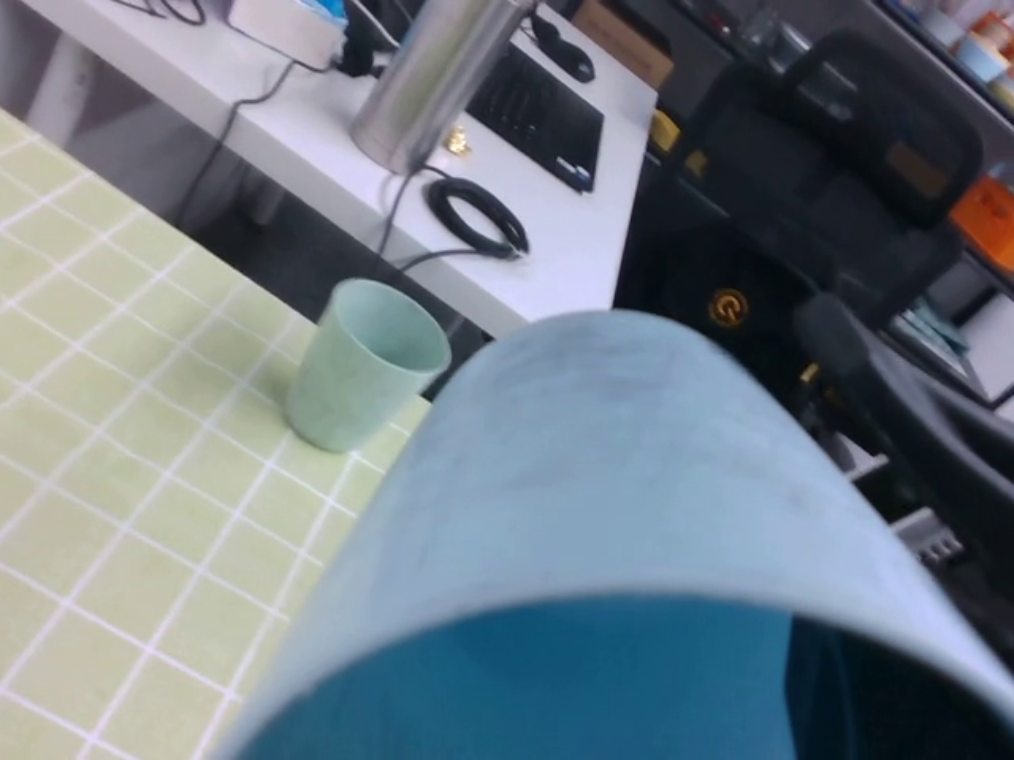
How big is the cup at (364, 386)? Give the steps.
Physical size: about 11.5 cm
Endpoints: (336, 451), (405, 296)
Apparent size = sqrt((405 - 336)^2 + (451 - 296)^2) = 170 px
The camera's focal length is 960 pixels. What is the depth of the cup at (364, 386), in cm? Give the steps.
Distance from the camera = focal length * physical size / apparent size = 960 * 11.5 / 170 = 64.9 cm
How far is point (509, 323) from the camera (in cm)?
100.5
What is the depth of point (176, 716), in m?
0.437
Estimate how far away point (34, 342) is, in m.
0.558
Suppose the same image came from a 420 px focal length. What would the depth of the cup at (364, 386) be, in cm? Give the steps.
Distance from the camera = focal length * physical size / apparent size = 420 * 11.5 / 170 = 28.4 cm
